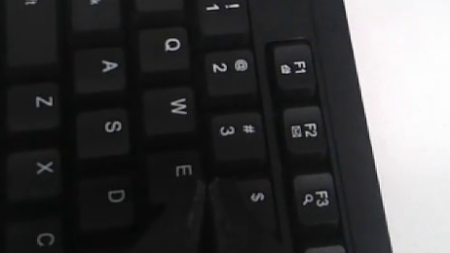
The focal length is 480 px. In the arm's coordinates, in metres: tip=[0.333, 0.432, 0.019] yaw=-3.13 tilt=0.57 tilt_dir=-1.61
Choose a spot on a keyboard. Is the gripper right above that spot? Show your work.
Keyboard: at (108, 65)
Spot straight below the gripper: (204, 238)
Gap right in the picture: about -0.028 m
Gap up in the picture: about 0.048 m
Picture right, in the arm's axes = (cos(yaw), sin(yaw)) = (cos(-3.13), sin(-3.13)) = (-1.000, -0.012)
Picture up, in the arm's axes = (-sin(yaw), cos(yaw)) = (0.012, -1.000)
Move = gap right * picture right + gap up * picture up = -0.028 * (-1.000, -0.012) + 0.048 * (0.012, -1.000) = (0.029, -0.048) m
Target = tip + move = (0.333, 0.432) + (0.029, -0.048) = (0.362, 0.384) m
Length of the move = sqrt(0.029^2 + (-0.048)^2) = 0.056 m
Lined up (within 0.02 m)? 0.056 >= 0.02, so no
